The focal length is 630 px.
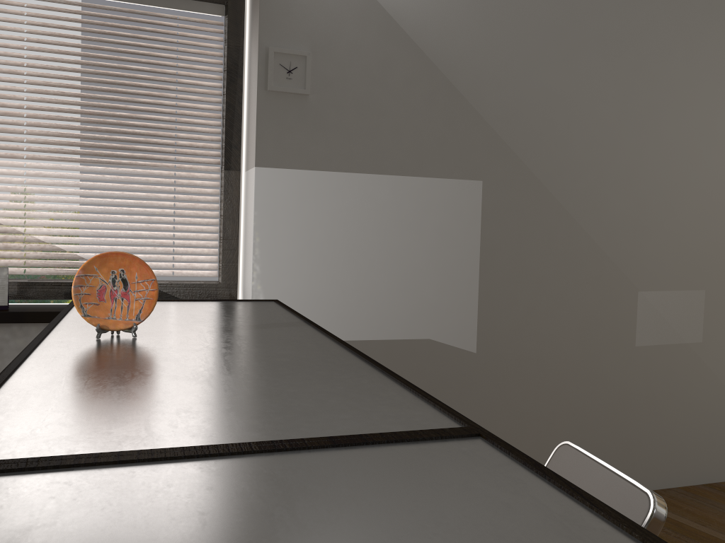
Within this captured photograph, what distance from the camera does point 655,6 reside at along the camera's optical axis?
3.27 metres

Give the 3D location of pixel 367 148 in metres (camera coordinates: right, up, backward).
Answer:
(0.02, 0.55, -2.83)

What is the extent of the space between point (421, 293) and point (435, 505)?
2372 mm

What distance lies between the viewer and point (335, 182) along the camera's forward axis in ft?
9.17

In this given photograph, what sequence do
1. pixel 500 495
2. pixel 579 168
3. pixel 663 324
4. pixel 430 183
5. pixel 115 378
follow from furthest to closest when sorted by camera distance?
1. pixel 663 324
2. pixel 579 168
3. pixel 430 183
4. pixel 115 378
5. pixel 500 495

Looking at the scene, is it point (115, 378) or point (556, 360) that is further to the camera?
point (556, 360)

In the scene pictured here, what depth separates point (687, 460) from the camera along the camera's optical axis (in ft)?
11.7

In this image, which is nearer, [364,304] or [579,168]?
[364,304]

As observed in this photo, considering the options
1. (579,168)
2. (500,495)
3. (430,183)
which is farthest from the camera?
(579,168)

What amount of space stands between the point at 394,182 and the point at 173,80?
110 centimetres

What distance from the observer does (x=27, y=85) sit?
12308 mm

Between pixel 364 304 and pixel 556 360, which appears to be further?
pixel 556 360

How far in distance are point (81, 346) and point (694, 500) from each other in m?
3.36

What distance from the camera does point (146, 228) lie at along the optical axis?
2.84m

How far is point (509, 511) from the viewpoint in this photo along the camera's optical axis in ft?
1.98

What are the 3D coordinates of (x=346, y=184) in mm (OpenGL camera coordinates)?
(-71, 388, -2812)

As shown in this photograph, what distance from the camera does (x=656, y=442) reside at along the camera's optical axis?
350cm

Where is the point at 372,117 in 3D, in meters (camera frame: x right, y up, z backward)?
(0.05, 0.70, -2.83)

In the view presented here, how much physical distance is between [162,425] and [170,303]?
1.28 meters

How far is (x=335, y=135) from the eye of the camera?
9.12 feet

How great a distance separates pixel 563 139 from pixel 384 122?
965 millimetres

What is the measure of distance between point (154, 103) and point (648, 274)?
104 inches

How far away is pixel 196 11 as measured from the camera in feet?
9.26
